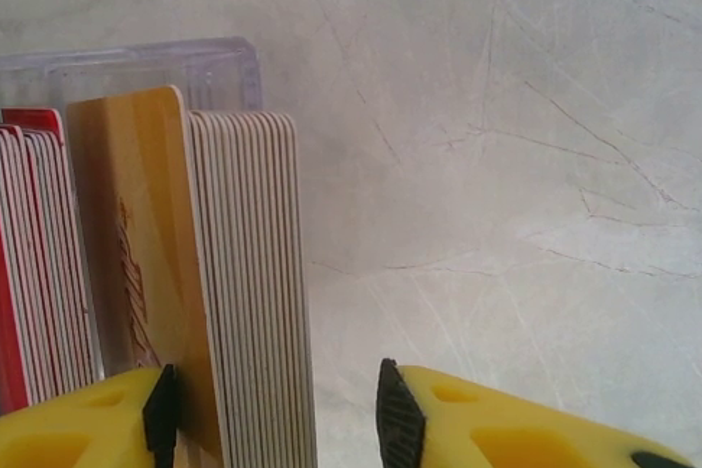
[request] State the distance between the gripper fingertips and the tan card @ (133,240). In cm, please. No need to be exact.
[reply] 4 cm
